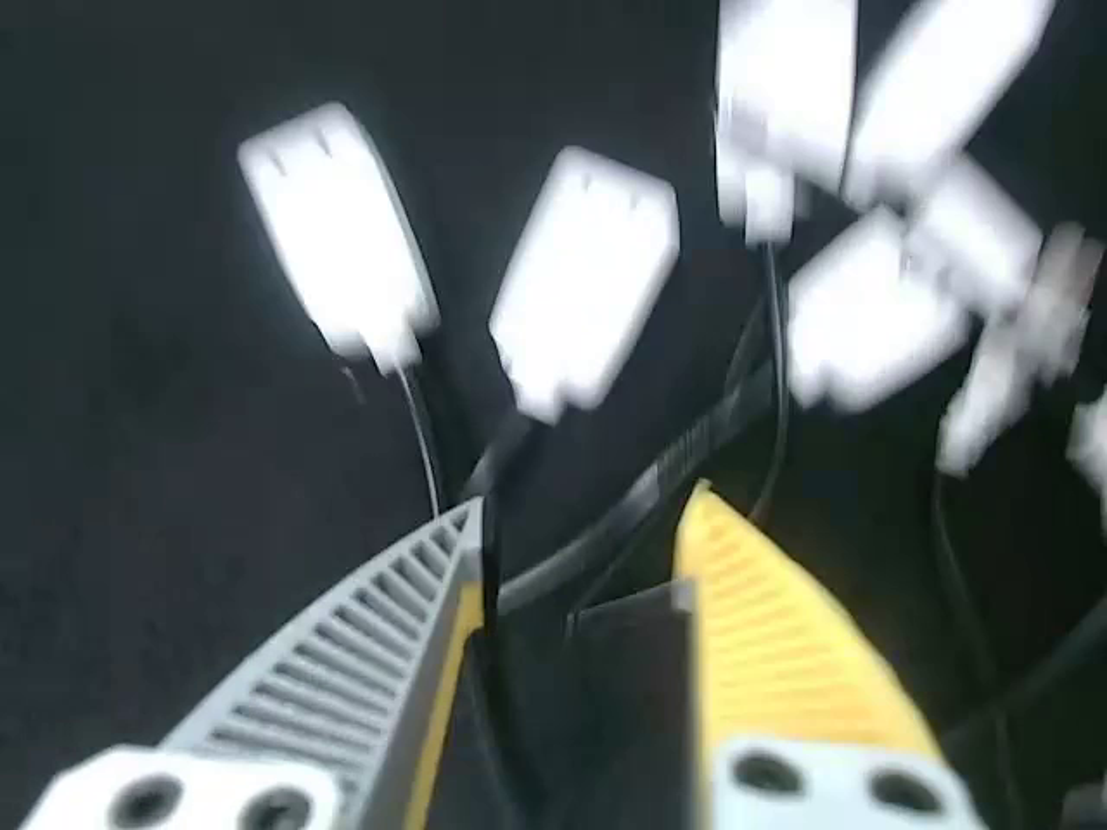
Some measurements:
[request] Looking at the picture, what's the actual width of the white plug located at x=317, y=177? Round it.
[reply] around 4 cm
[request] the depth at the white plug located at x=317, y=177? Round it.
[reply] around 21 cm
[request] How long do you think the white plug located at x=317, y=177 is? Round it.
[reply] around 7 cm
